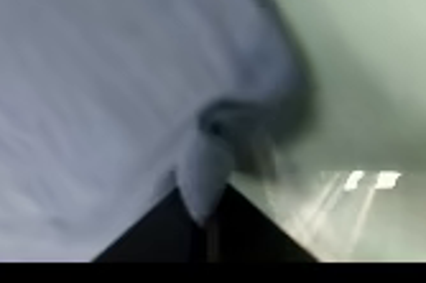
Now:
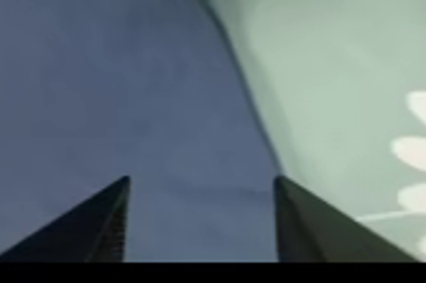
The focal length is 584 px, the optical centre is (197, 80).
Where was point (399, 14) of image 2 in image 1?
out of view
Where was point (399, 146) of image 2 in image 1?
out of view
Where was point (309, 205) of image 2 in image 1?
on the gripper
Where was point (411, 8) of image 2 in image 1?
out of view
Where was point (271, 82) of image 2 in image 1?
out of view
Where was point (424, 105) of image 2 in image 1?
out of view
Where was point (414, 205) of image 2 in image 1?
out of view
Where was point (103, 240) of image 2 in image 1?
on the gripper
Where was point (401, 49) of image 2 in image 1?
out of view
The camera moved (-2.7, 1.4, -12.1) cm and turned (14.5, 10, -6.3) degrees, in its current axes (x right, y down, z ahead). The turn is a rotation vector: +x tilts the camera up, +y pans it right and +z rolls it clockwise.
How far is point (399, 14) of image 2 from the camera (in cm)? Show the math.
Same point in image 1: out of view, so can't triangulate
Depth: about 21.7 cm
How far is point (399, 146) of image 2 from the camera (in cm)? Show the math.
Same point in image 1: out of view, so can't triangulate
Depth: about 23.2 cm
